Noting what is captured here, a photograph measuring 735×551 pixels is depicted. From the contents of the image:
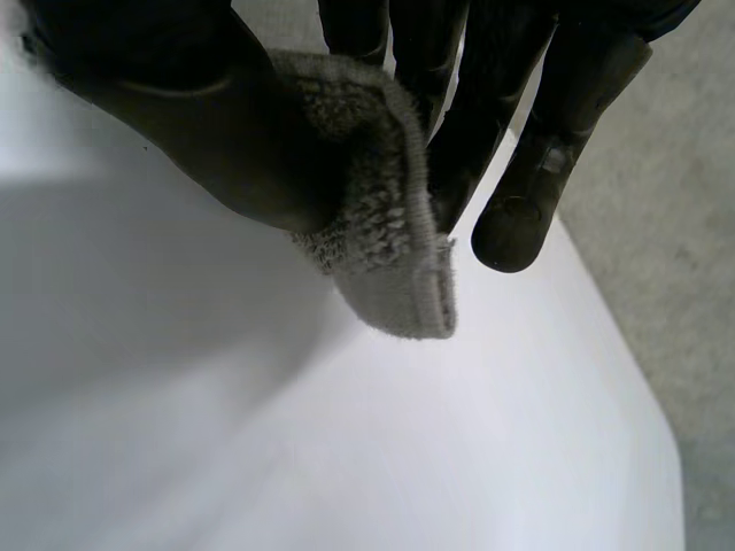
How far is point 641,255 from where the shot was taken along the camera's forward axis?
56.8cm

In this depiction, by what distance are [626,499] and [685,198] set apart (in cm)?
35.2

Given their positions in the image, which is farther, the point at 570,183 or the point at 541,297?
the point at 570,183

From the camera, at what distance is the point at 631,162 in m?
0.547

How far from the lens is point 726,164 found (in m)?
0.500

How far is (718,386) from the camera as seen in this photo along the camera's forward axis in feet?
1.846

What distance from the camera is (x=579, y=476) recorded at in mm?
330

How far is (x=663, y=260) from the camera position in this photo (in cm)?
55.8

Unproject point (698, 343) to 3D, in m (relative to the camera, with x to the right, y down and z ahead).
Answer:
(0.420, 0.090, 0.561)

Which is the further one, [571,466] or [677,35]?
[677,35]

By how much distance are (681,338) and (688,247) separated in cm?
11.8

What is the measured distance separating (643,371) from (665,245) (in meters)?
0.175

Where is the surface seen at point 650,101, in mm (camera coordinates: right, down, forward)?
(334, -198, 521)

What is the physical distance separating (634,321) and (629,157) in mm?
213

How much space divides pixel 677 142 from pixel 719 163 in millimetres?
49

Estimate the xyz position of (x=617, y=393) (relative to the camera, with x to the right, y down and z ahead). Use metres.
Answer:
(0.275, 0.132, 0.487)

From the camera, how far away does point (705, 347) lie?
558 mm

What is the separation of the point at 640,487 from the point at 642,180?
34.7 cm

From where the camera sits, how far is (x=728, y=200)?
50.7 cm

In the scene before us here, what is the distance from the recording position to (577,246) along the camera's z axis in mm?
605
